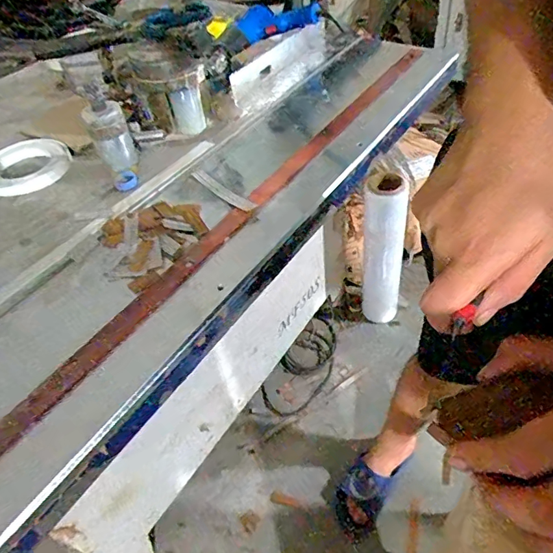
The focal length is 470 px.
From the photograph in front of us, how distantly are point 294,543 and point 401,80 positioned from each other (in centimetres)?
102.0

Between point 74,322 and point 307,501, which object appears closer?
point 74,322

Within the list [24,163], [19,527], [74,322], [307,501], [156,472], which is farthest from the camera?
[307,501]

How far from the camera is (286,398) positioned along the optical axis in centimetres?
132.9

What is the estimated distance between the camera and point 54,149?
0.772 meters

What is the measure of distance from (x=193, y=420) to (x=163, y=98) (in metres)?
0.689

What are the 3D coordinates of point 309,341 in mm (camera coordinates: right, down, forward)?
(106, 202, 1462)

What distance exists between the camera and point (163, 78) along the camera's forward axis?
2.334ft

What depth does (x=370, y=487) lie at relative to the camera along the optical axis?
1.127 metres

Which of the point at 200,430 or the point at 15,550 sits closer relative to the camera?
the point at 15,550

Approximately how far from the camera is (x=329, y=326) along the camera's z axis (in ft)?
4.893

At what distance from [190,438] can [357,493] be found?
0.421 m

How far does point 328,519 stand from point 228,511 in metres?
0.239

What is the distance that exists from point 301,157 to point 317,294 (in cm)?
72.2

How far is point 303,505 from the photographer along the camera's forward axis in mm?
1132

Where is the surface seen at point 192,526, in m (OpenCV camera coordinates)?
(-0.196, 0.585, 1.120)

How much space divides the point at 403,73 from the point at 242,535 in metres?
1.066

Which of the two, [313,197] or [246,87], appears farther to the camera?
[246,87]

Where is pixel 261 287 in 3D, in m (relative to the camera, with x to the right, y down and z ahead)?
(-0.019, 0.014, 0.604)

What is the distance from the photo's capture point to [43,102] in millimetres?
883

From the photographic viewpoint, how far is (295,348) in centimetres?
144.4

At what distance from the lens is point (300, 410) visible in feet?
4.282

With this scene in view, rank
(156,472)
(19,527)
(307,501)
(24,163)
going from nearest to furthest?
1. (19,527)
2. (24,163)
3. (156,472)
4. (307,501)
